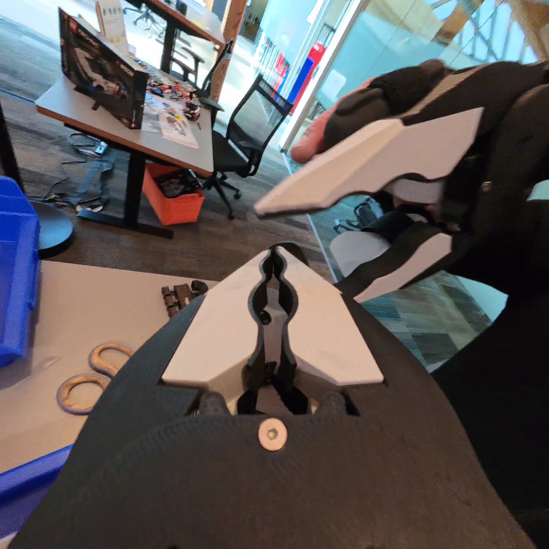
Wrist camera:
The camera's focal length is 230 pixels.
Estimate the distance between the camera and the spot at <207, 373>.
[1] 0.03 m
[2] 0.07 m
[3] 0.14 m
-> [2] 0.07 m
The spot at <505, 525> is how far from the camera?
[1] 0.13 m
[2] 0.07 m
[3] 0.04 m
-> [3] 0.04 m
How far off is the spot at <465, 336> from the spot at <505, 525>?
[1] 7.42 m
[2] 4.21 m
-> [2] 4.21 m
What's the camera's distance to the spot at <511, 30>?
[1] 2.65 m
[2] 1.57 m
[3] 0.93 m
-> [1] 2.65 m
